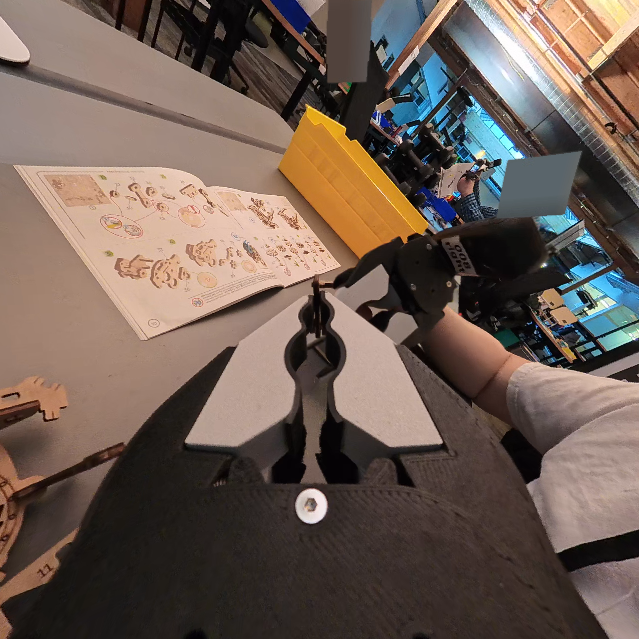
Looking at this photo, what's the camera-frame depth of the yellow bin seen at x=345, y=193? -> 17.4 in.
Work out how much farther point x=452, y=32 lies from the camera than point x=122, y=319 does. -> 181.3 in.
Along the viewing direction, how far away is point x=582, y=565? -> 8.2 in.
